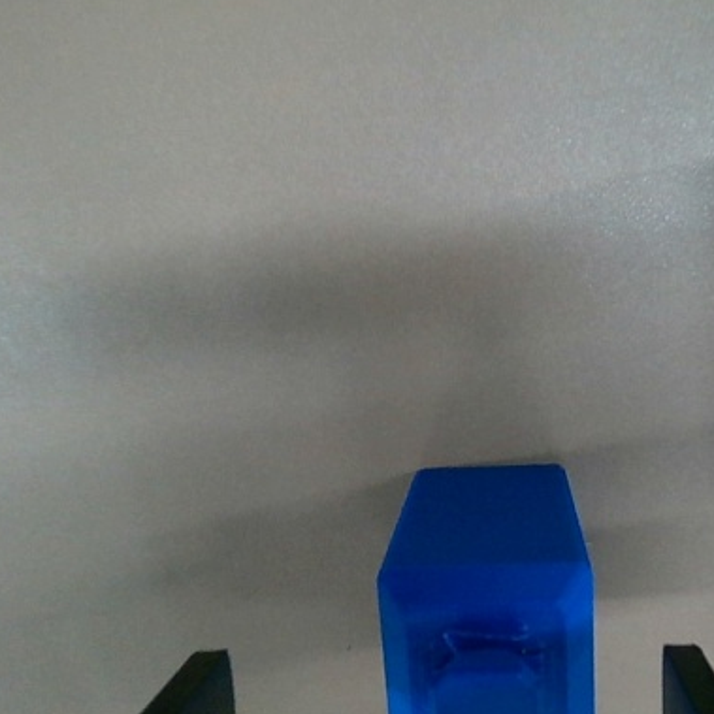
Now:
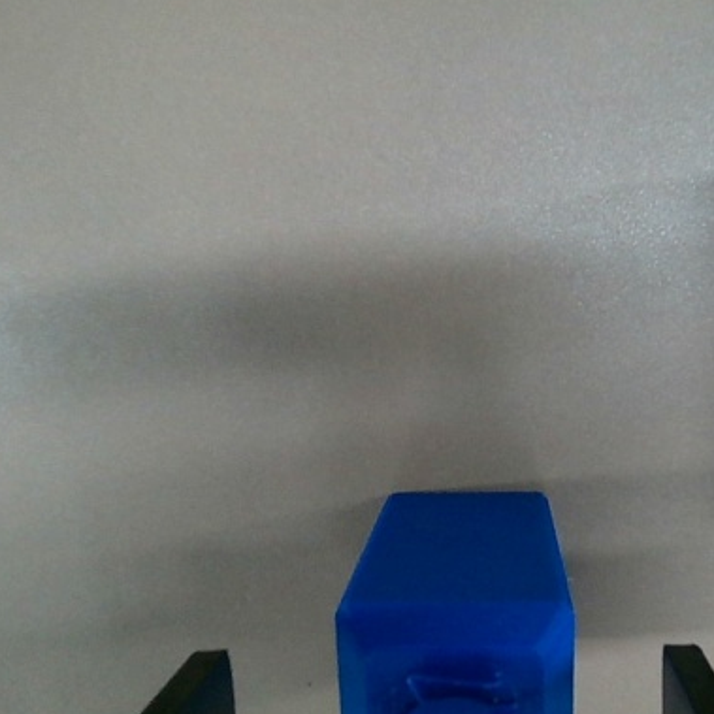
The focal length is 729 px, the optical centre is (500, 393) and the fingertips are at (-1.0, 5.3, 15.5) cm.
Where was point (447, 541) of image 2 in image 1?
[474, 511]
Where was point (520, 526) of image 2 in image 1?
[541, 496]
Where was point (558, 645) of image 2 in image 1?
[579, 601]
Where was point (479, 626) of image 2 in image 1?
[507, 586]
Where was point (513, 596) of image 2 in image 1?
[536, 557]
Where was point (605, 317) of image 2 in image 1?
[614, 298]
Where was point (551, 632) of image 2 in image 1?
[572, 590]
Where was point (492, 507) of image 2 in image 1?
[514, 479]
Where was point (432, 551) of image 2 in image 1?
[460, 520]
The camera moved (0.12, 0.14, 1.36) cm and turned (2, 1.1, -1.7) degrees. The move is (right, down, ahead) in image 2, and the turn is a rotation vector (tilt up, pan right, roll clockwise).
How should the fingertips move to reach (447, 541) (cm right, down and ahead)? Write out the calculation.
Match in image 1: (474, 511)
Lens distortion: small
Corrected for the turn = (474, 511) rotated by (-2, -1.1, 1.7) degrees = (456, 536)
Parallax in x = 456 - 447 = 9 px, too small to triangulate
Depth: about 17.0 cm
Right of the camera = (x - centre x) * depth / focal length = (447 - 500) * 17.0 / 729 = -1.2 cm
Down from the camera = (y - centre y) * depth / focal length = (541 - 393) * 17.0 / 729 = 3.5 cm
Offset = (right, down, depth) - fingertips = (-1.2, 3.5, 17.0) - (-1.0, 5.3, 15.5) = (-0.2, -1.8, 1.5) cm
Between the fingers? no
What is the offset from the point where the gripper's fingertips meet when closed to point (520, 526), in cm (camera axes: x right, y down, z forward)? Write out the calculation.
Match in image 1: (541, 496)
Lens distortion: small
Corrected for the turn = (541, 496) rotated by (-2, -1.1, 1.7) degrees = (524, 523)
Parallax in x = 524 - 520 = 4 px, too small to triangulate
Depth: about 17.8 cm
Right of the camera = (x - centre x) * depth / focal length = (520 - 500) * 17.8 / 729 = 0.5 cm
Down from the camera = (y - centre y) * depth / focal length = (526 - 393) * 17.8 / 729 = 3.2 cm
Offset = (right, down, depth) - fingertips = (0.5, 3.2, 17.8) - (-1.0, 5.3, 15.5) = (1.5, -2.1, 2.3) cm
Between the fingers? no
